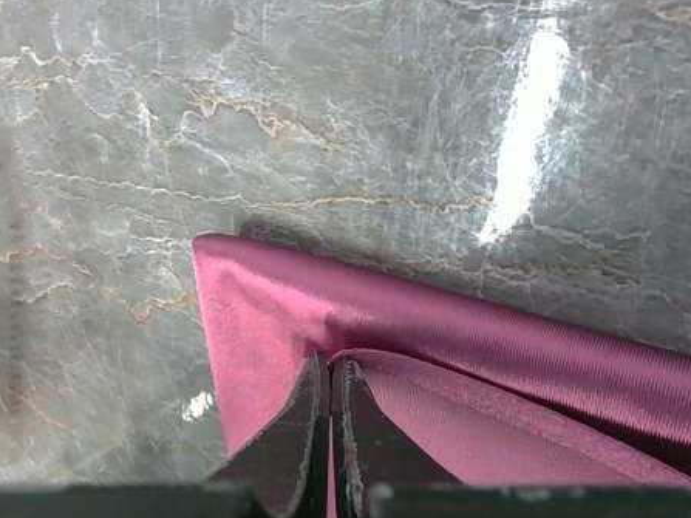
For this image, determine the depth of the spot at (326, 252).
6.5 in.

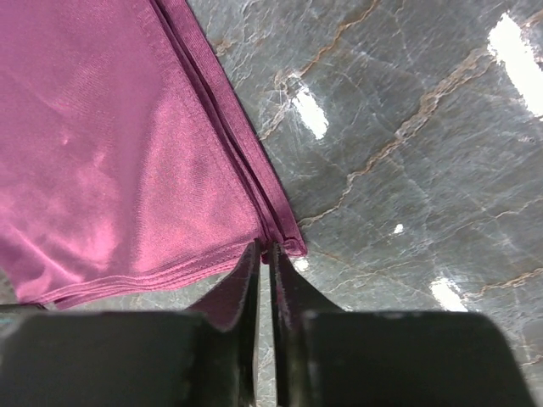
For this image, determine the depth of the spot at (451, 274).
5.1 in.

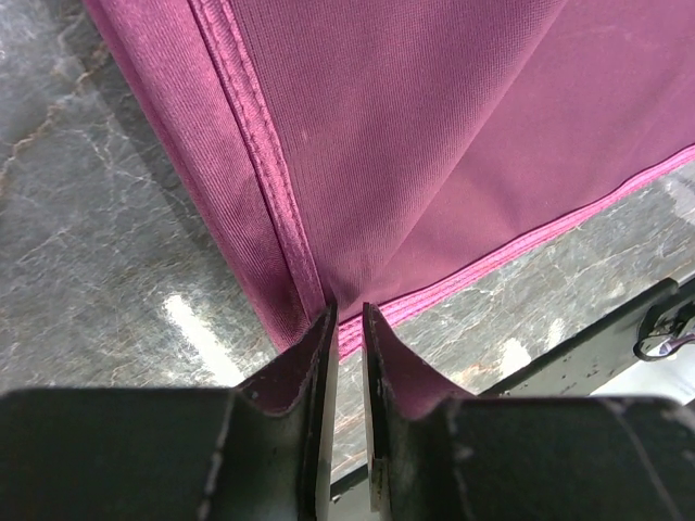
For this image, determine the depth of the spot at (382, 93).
4.4 in.

